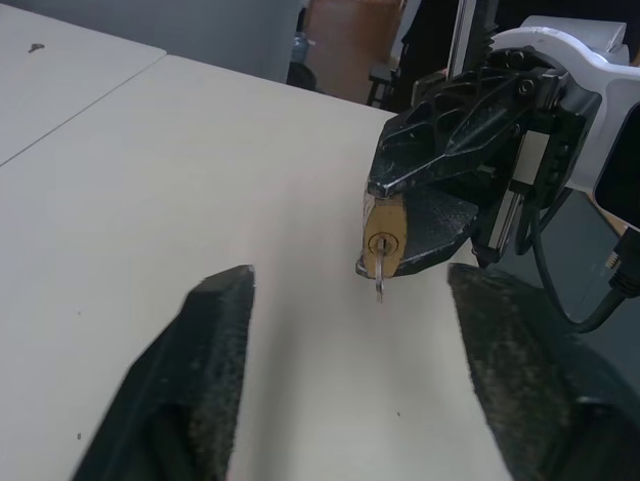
Operator: Let me know the depth of the point at (409, 142). (in mm)
Robot: around 114mm
Operator: What distance separates the point at (486, 407) from the camera in mm?
Robot: around 80mm
Operator: From where this photo was taken, how far away is the point at (597, 323) in mm?
Robot: around 181mm
